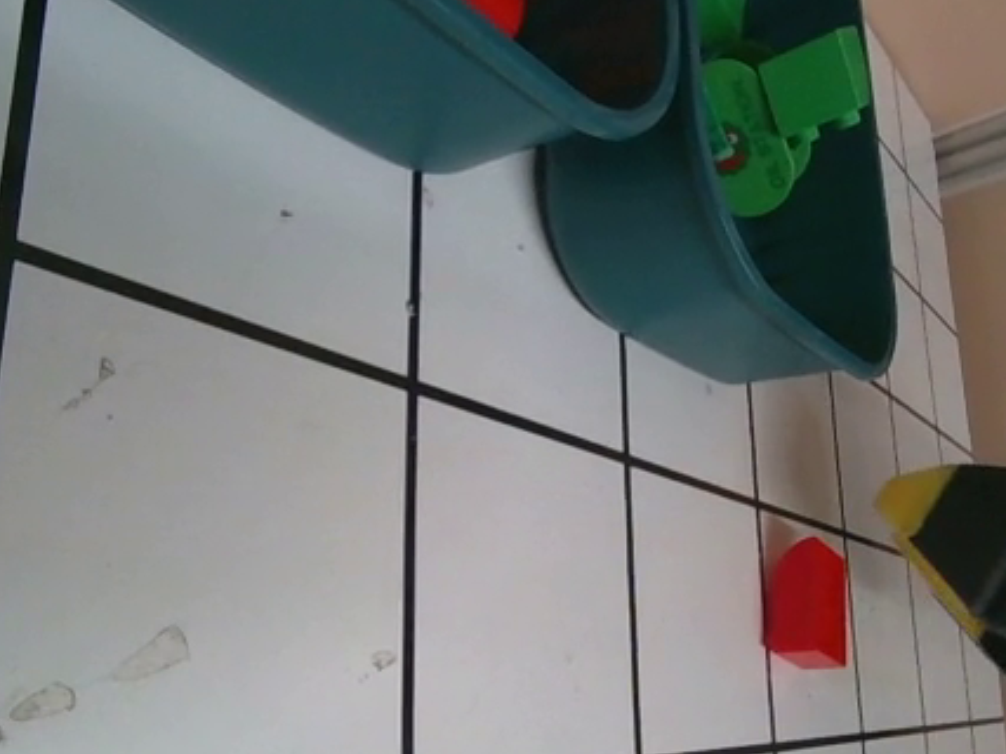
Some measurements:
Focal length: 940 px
What's the end-to-end length of the red lego near (809, 587)?
1: 114 mm
2: 238 mm
3: 54 mm
-> 3
Measure the width of the red lego near (809, 587) from the image.
1: 31 mm
2: 63 mm
-> 1
Along the viewing direction, how far away is the red lego near (809, 587)?
1: 384 mm
2: 251 mm
3: 164 mm
-> 1
